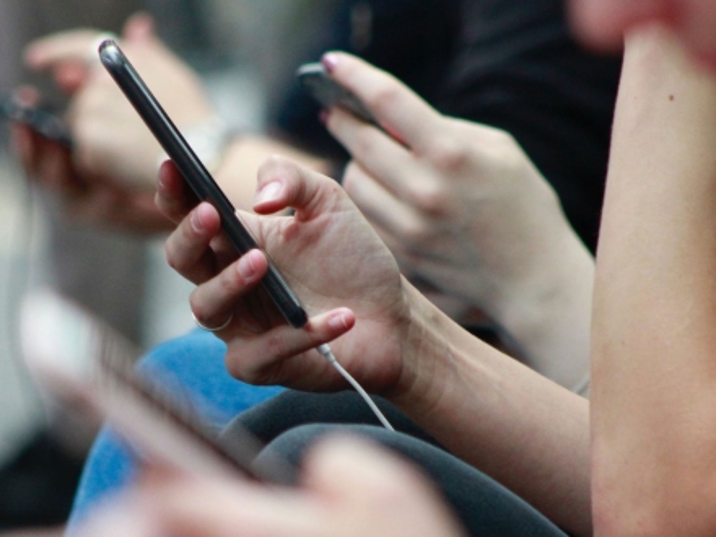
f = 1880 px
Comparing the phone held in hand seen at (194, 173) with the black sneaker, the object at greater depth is the black sneaker.
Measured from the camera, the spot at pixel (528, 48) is 1117 mm away.
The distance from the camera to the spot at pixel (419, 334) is 850 mm.
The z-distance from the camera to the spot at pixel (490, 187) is 949 mm.
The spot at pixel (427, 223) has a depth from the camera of 959 mm.
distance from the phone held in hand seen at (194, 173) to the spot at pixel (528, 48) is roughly 379 mm
